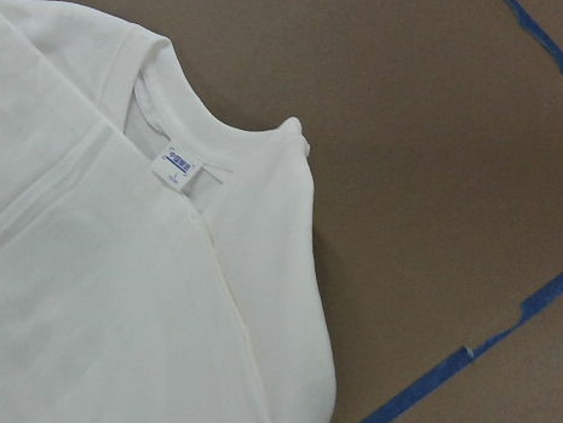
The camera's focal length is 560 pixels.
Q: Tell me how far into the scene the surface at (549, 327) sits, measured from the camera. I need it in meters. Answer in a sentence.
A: The depth of the surface at (549, 327) is 0.348m.
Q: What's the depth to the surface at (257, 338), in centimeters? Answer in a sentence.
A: Measured from the camera, the surface at (257, 338) is 35.8cm away.
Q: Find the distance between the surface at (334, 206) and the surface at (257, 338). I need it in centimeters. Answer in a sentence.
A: The 3D distance between the surface at (334, 206) and the surface at (257, 338) comes to 9.7cm.
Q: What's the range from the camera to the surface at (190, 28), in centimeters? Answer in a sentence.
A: The z-distance from the camera to the surface at (190, 28) is 38.0cm.
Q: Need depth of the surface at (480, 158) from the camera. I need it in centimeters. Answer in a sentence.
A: Seen from the camera, the surface at (480, 158) lies at a depth of 36.1cm.
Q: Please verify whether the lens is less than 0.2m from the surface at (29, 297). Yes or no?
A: no
